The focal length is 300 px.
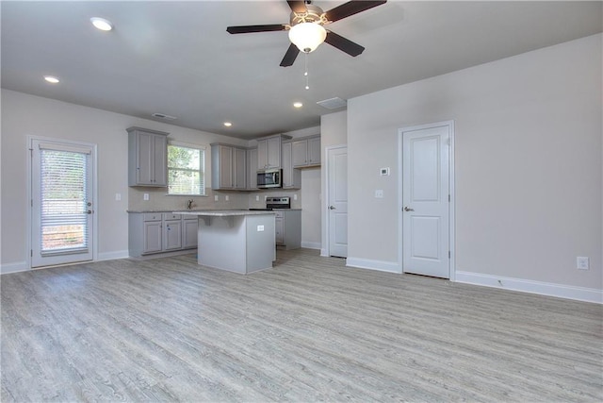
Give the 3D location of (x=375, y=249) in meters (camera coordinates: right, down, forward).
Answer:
(1.16, 0.75, 4.66)

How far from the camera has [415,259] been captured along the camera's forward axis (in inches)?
168

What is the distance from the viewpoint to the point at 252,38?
3.06 metres

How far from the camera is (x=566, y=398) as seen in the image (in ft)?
5.28

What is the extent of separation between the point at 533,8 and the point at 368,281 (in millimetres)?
3284

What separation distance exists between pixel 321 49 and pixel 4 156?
4.89 metres

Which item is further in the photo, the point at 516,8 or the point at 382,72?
the point at 382,72

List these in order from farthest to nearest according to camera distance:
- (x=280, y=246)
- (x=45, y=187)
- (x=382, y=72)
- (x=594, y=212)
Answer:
(x=280, y=246), (x=45, y=187), (x=382, y=72), (x=594, y=212)

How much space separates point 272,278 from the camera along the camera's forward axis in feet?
13.5

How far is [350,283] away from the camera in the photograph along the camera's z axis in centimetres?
388

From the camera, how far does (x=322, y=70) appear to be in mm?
3822

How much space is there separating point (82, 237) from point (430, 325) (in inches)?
218

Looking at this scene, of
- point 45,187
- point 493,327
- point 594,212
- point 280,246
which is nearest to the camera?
point 493,327

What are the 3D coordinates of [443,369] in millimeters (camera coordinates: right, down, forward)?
(903, 1068, 1890)

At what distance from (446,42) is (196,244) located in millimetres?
5596

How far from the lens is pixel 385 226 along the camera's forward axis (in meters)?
4.55

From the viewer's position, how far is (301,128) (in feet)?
22.7

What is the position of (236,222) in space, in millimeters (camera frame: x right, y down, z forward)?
(-980, 310, 4438)

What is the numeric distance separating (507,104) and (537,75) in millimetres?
395

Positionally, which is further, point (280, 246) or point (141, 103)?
point (280, 246)

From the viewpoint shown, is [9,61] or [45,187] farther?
[45,187]

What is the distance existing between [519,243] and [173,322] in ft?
12.6

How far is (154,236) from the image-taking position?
18.5 feet
